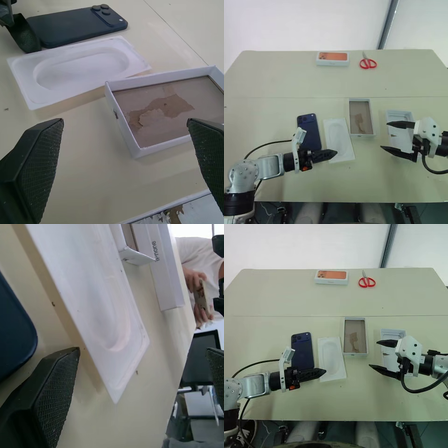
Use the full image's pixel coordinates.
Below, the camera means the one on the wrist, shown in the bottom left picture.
Does pixel column 170, row 293 lie farther from the camera than the tray located at column 93, row 304? Return a boolean. -> True
What depth does the camera see pixel column 65, row 340 at (cm)? No need to be exact. Digits only. -> 10
Which is nearer in depth, pixel column 11, row 333 or pixel column 166, row 283? -> pixel column 11, row 333
Which has the larger depth value, pixel column 74, row 306 or pixel column 131, row 369? -> pixel column 131, row 369
